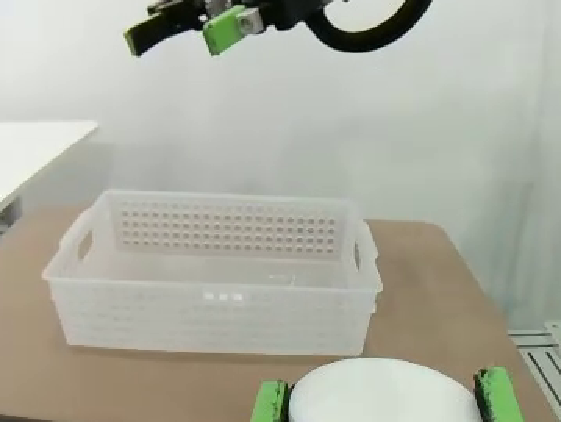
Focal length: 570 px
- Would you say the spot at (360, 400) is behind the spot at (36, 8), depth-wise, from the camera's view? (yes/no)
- No.
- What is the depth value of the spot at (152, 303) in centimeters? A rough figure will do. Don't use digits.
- Forty-five centimetres.
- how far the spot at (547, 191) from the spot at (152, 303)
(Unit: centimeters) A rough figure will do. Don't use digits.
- One hundred twenty-six centimetres.
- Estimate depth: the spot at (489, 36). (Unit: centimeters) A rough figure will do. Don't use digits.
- One hundred twenty-eight centimetres.
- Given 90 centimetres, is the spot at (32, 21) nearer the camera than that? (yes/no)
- No.
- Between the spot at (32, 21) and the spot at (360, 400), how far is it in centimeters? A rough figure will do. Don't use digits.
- One hundred forty-eight centimetres.
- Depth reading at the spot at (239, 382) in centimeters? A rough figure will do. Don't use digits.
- Forty-five centimetres.
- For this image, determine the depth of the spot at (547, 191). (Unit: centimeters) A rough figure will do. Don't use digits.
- One hundred forty centimetres.
